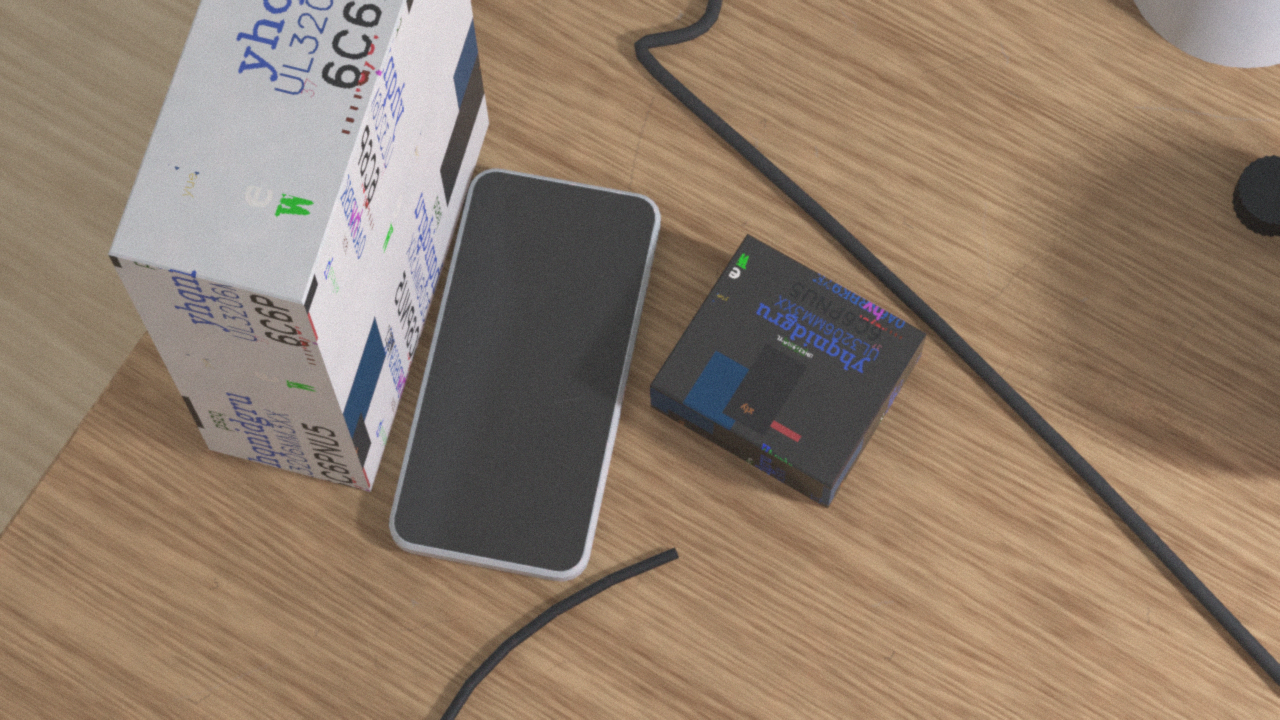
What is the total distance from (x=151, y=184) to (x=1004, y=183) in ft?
1.177

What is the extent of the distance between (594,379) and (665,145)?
102 millimetres

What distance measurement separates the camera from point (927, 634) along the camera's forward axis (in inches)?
39.31

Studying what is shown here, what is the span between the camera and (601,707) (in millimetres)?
991

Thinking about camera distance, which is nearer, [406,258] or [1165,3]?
[406,258]

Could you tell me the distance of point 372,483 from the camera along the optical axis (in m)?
1.018

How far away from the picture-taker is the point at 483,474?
1012 millimetres

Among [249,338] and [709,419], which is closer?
[249,338]

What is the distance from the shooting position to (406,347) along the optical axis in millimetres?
1016

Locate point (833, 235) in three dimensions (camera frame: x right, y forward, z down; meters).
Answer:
(0.074, 1.047, -0.047)

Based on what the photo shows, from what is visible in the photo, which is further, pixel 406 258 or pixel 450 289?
pixel 450 289

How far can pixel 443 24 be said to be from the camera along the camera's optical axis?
3.067ft

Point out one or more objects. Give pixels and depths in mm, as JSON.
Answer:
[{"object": "phone", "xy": [526, 375], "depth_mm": 1025}]

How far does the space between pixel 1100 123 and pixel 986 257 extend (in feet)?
0.238

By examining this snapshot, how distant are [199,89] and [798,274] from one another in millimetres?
258

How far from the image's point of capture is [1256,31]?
1.044m

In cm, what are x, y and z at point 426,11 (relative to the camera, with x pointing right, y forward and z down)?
(-7.0, 90.2, -11.4)

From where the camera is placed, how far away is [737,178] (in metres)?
1.060
